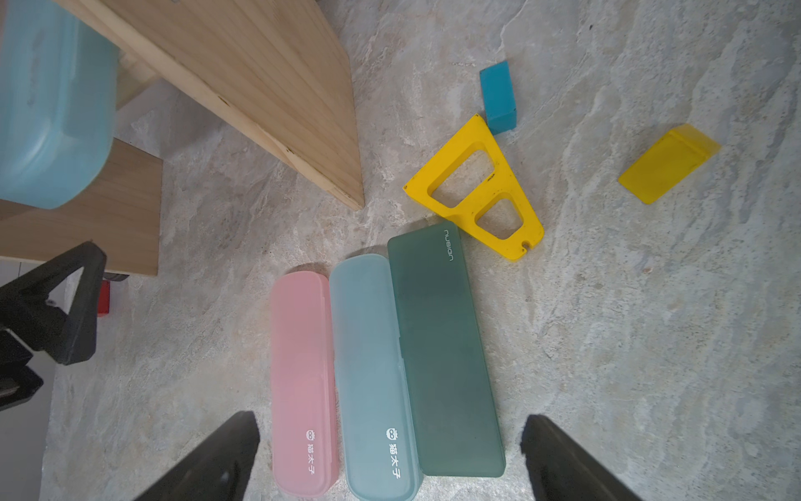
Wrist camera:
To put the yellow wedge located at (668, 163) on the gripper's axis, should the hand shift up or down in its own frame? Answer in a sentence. To aim directly at the yellow wedge located at (668, 163), the end effector must shift, in its own frame, up.
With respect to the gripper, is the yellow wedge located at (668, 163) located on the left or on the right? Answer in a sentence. To reach the yellow wedge located at (668, 163), the hand has to go right.
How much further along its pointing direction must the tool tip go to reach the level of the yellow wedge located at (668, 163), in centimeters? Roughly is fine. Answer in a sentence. Moving straight along its axis, the tool tip reaches the level of the yellow wedge located at (668, 163) after 15 centimeters.
